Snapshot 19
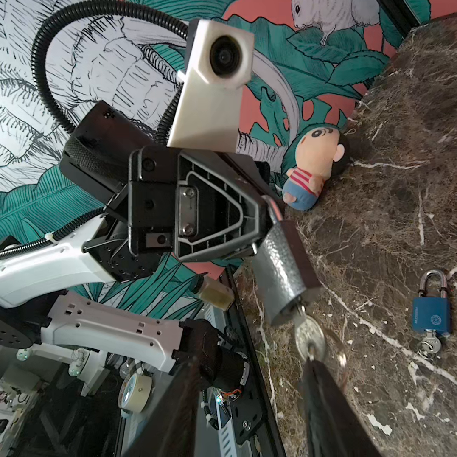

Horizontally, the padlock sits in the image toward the right.
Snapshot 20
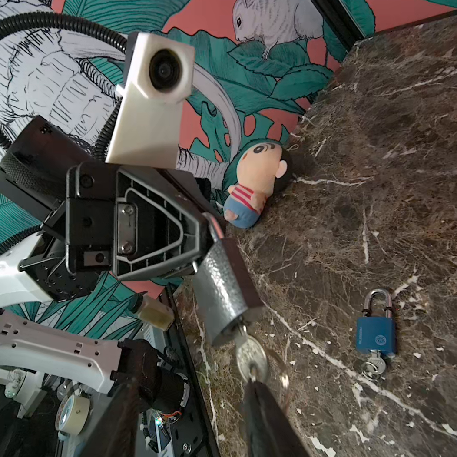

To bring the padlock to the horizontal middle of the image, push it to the left.
